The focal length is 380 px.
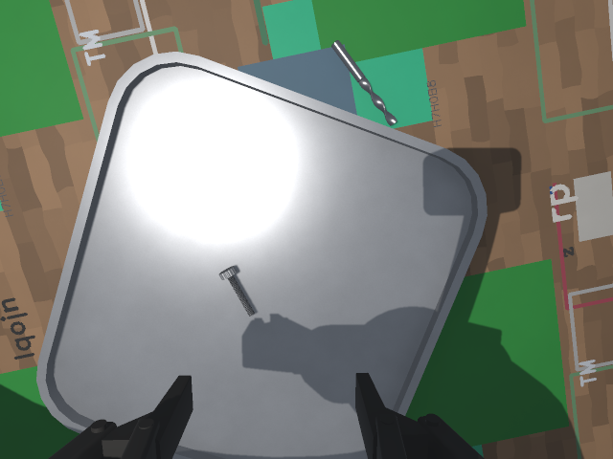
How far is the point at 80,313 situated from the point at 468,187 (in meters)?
0.290

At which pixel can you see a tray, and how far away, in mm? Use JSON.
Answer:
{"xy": [301, 243], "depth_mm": 269}

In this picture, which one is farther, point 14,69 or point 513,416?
point 513,416

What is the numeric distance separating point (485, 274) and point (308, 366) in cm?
14.8

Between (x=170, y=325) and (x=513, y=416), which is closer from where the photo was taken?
(x=170, y=325)

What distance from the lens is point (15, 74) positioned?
249 mm

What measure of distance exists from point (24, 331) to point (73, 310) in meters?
0.042

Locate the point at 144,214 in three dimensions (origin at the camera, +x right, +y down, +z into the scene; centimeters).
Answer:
(-11.3, -1.0, 26.2)

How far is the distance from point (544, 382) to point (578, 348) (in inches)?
1.44

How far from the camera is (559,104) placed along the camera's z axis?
0.860ft

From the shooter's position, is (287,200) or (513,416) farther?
(513,416)

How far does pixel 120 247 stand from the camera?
0.265 meters

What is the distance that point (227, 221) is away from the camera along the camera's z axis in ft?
0.868

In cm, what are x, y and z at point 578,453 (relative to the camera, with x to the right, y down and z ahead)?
(21.9, 18.1, 30.5)

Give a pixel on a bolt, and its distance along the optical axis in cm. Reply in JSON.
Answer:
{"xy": [236, 287], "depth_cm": 26.4}

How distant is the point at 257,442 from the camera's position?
0.292 meters

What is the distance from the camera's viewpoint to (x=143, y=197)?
0.260m

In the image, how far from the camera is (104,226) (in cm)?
26.3

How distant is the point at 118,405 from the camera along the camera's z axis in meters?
0.284
